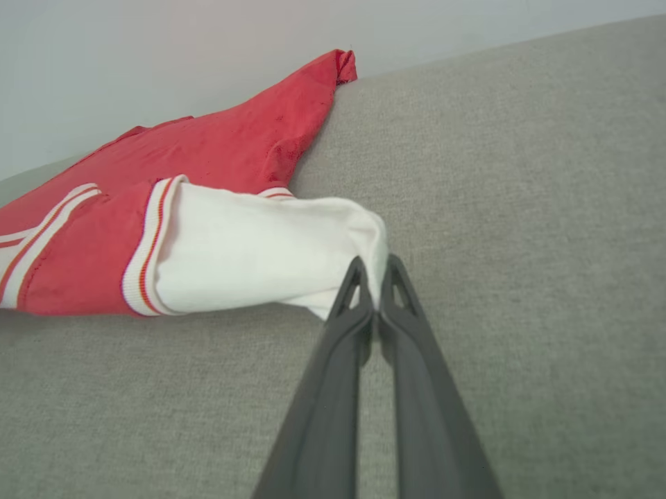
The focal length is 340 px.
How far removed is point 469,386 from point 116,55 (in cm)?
67.0

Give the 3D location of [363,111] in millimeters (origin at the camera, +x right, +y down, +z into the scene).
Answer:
(25, -116, 279)

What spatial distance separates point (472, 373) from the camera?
5.16 inches

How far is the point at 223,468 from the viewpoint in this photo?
14.5cm

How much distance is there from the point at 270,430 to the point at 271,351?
3.5 cm

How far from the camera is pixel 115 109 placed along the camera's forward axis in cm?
62.8

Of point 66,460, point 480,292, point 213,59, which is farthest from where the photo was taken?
point 213,59

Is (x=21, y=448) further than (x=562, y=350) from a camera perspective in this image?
Yes

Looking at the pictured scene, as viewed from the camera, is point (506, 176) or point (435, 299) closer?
point (435, 299)

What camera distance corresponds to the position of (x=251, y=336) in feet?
0.579

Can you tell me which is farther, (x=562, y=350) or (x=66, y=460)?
(x=66, y=460)

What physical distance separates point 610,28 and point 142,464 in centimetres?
44.4

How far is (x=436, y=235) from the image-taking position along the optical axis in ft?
0.573

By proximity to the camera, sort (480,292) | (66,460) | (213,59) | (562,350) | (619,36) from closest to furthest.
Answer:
(562,350)
(480,292)
(66,460)
(619,36)
(213,59)

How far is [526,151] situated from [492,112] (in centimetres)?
4.9

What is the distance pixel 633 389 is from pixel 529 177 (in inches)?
4.52

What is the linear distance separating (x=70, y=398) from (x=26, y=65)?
0.655 m

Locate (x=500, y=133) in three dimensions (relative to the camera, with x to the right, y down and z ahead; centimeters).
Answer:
(10.8, -7.6, 20.6)

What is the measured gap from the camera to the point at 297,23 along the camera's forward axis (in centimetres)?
46.2

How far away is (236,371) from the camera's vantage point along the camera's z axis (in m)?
0.168

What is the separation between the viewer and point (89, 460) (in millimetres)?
170

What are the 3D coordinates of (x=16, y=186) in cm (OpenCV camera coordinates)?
(-40.7, -8.1, 46.2)

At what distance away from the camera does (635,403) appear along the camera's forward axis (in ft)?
0.354
